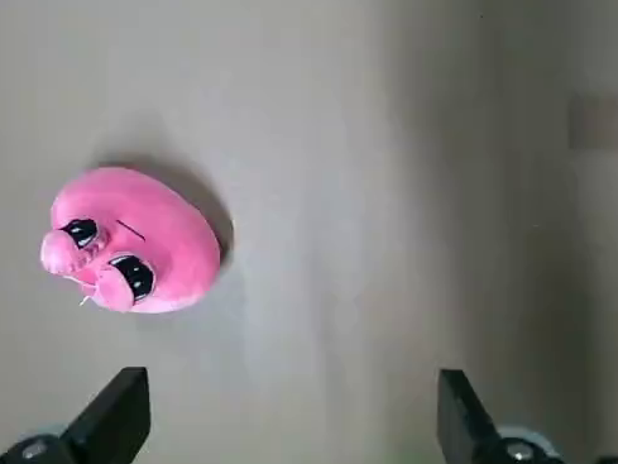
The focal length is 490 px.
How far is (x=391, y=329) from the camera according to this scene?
65.8 cm

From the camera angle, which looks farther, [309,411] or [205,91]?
[309,411]

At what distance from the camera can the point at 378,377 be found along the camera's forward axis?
2.211 ft

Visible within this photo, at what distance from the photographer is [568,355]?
65.9 cm

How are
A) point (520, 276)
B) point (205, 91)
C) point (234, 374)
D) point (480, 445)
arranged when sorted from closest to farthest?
point (480, 445) → point (205, 91) → point (520, 276) → point (234, 374)

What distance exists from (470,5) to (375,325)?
0.417 metres

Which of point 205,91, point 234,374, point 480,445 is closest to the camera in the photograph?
point 480,445

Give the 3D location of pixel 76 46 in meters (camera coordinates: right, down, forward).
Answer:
(-0.282, -0.226, 0.593)

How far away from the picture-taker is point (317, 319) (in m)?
0.658

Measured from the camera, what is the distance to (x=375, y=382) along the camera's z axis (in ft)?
2.217

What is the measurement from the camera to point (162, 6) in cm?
57.9

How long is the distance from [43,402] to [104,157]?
14.19 inches

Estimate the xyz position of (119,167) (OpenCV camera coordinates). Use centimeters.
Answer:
(-22.4, -7.6, 58.3)

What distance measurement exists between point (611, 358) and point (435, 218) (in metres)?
0.317

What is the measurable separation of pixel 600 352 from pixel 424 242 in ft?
0.958

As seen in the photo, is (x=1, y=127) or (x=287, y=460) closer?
(x=1, y=127)

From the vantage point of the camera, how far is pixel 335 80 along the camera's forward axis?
590 millimetres

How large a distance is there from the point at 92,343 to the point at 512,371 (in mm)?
573

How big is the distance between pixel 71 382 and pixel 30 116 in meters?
0.361

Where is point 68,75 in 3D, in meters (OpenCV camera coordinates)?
(-0.294, -0.192, 0.600)

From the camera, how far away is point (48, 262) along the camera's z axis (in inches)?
18.14

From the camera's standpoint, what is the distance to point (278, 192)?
2.045ft

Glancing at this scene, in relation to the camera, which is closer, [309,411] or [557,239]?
[557,239]
